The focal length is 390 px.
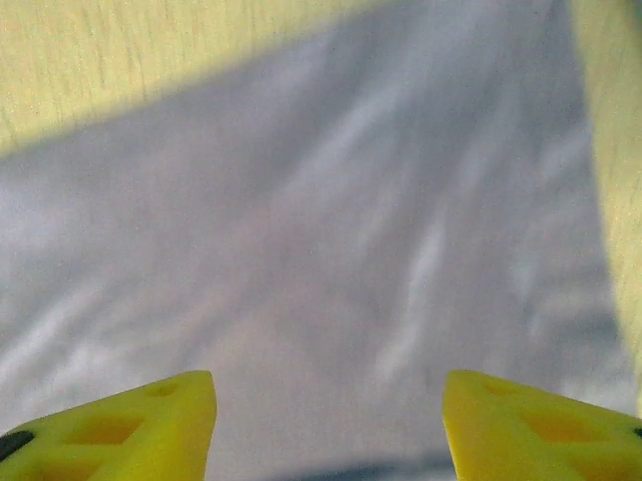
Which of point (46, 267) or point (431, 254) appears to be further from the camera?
point (46, 267)

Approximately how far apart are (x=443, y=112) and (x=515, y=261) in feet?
0.236

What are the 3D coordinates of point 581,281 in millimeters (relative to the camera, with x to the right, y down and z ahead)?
(108, 15, 162)

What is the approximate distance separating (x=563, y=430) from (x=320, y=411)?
136 mm

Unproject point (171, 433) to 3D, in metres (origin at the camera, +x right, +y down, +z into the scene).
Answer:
(-0.027, 0.034, 0.070)

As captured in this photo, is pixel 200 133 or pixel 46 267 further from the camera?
pixel 46 267

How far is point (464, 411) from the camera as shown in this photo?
81 mm

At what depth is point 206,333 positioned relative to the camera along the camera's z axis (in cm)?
20.4

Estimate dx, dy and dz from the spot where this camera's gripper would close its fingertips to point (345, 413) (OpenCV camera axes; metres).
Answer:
(0.010, 0.046, 0.095)

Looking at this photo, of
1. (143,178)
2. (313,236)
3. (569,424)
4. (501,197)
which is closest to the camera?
(569,424)

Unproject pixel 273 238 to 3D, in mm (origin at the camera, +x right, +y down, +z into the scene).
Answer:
(-24, -3, 194)

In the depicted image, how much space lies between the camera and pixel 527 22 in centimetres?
16.4

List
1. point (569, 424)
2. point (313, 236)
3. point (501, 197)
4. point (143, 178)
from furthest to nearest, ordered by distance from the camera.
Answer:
point (143, 178) > point (313, 236) > point (501, 197) > point (569, 424)

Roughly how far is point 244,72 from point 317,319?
0.417 ft

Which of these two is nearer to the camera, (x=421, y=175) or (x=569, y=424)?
(x=569, y=424)

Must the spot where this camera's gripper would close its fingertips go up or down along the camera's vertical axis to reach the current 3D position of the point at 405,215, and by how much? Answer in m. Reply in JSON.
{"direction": "up", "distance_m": 0.048}

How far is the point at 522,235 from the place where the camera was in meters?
0.167

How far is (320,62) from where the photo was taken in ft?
0.609

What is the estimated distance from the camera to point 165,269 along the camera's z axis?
0.684 ft

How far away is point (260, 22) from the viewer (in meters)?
0.192

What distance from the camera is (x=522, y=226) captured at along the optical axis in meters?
0.167

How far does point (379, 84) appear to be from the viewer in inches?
7.06

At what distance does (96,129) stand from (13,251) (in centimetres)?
9.2

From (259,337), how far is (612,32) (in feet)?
0.665

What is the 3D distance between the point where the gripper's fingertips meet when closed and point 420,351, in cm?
9.7

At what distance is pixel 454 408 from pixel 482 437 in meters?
0.014

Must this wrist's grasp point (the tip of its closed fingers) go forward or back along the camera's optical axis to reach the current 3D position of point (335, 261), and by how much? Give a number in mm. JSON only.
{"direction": "forward", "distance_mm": 94}
